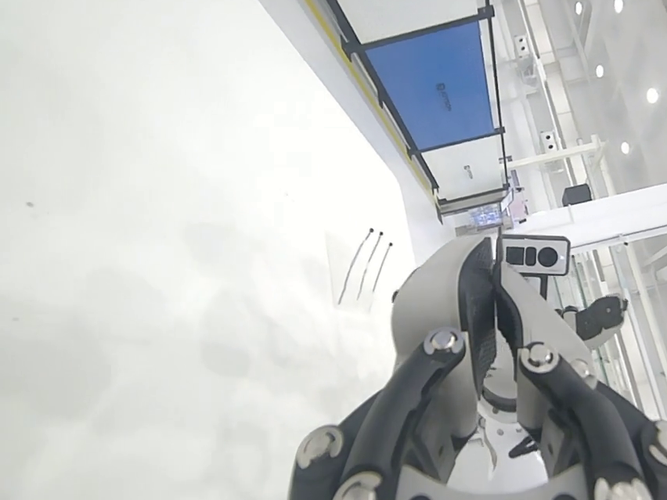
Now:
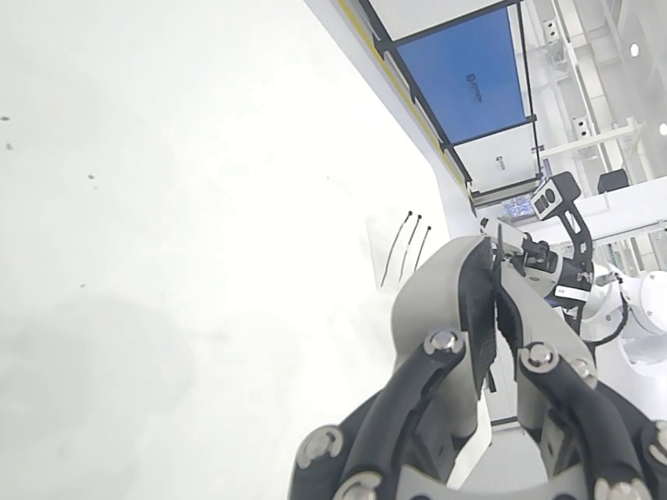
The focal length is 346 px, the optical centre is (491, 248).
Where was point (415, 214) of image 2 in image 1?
[376, 231]
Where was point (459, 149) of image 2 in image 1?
[426, 155]
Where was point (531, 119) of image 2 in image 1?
[499, 130]
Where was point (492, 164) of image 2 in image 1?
[459, 173]
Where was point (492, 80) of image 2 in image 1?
[463, 91]
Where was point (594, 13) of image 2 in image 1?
[563, 33]
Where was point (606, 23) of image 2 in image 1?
[574, 44]
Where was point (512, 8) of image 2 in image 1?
[483, 22]
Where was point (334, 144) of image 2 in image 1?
[293, 159]
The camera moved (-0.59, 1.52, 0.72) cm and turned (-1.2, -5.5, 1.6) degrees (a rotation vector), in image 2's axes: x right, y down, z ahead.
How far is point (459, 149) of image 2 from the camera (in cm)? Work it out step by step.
In image 1: (426, 155)
Lens distortion: small
Without the rotation = (426, 155) rotated by (1.2, 5.5, -1.6) degrees = (457, 150)
Disparity in x = 457 - 459 = -2 px, too small to triangulate
Depth by eye ≈ 283.0 cm
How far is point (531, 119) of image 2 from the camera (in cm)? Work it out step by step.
In image 1: (499, 130)
Lens distortion: small
Without the rotation = (499, 130) rotated by (1.2, 5.5, -1.6) degrees = (529, 120)
Disparity in x = 529 - 531 = -2 px, too small to triangulate
Depth by eye ≈ 270.5 cm
